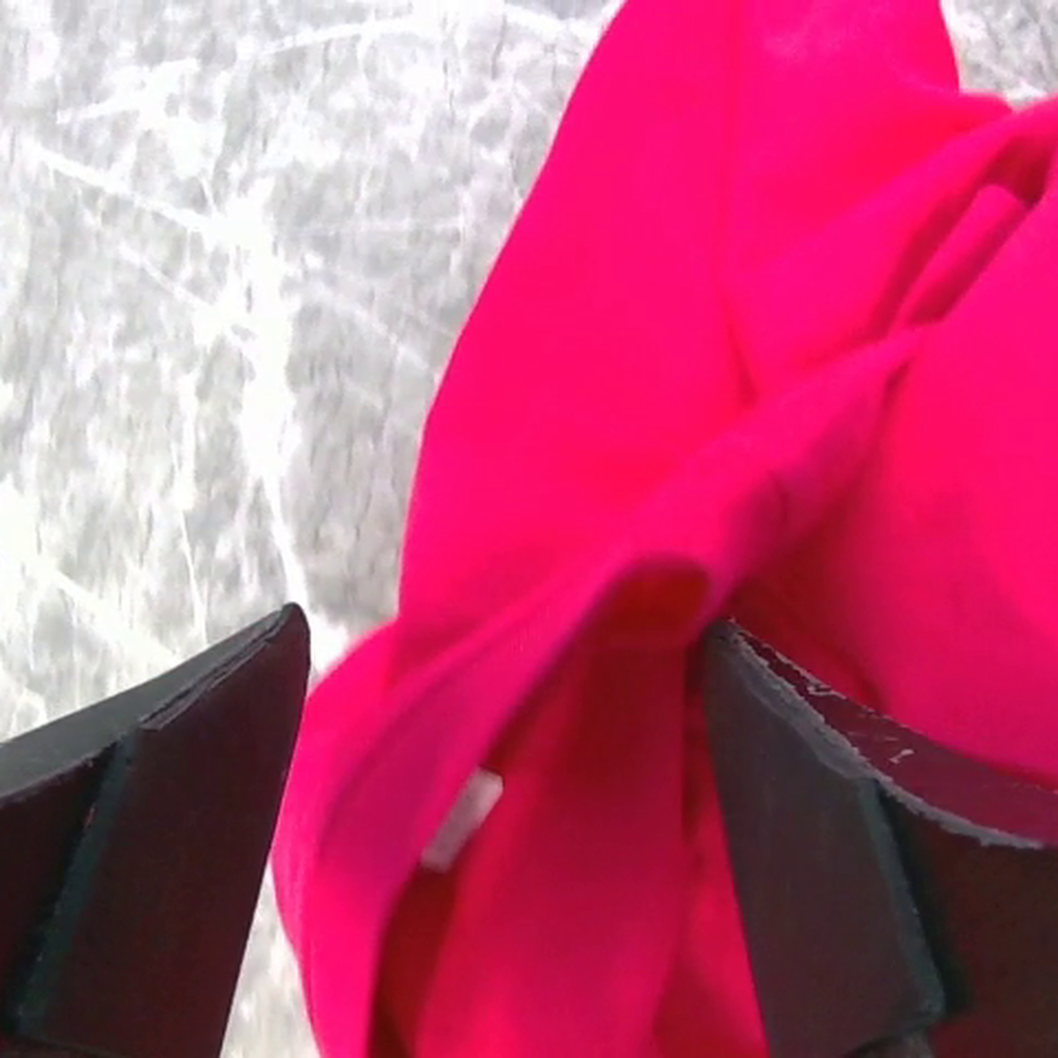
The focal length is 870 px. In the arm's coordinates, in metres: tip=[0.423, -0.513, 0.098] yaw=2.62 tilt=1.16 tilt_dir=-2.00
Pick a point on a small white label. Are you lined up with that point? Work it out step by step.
Small white label: at (461, 818)
Spot straight below the gripper: (520, 648)
Error right in the image: about -0.017 m
Error up in the image: about -0.031 m
Image right, in the arm's axes = (cos(yaw), sin(yaw)) = (cos(2.62), sin(2.62)) = (-0.867, 0.498)
Image up, in the arm's axes = (-sin(yaw), cos(yaw)) = (-0.498, -0.867)
Move = error right * image right + error up * image up = -0.017 * (-0.867, 0.498) + (-0.031) * (-0.498, -0.867) = (0.030, 0.018) m
Goal = tip + move = (0.423, -0.513) + (0.030, 0.018) = (0.453, -0.495) m
Length of the move = sqrt(0.030^2 + 0.018^2) = 0.035 m
Lined up (within 0.02 m)? 0.035 >= 0.02, so no
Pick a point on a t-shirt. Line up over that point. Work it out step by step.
T-shirt: at (893, 397)
Spot straight below the gripper: (520, 648)
Error right in the image: about 0.068 m
Error up in the image: about 0.042 m
Image right, in the arm's axes = (cos(yaw), sin(yaw)) = (cos(2.62), sin(2.62)) = (-0.867, 0.498)
Image up, in the arm's axes = (-sin(yaw), cos(yaw)) = (-0.498, -0.867)
Move = error right * image right + error up * image up = 0.068 * (-0.867, 0.498) + 0.042 * (-0.498, -0.867) = (-0.080, -0.003) m
Goal = tip + move = (0.423, -0.513) + (-0.080, -0.003) = (0.343, -0.516) m
Length of the move = sqrt((-0.080)^2 + (-0.003)^2) = 0.080 m
Lined up before moving (within 0.02 m)? 0.080 >= 0.02, so no
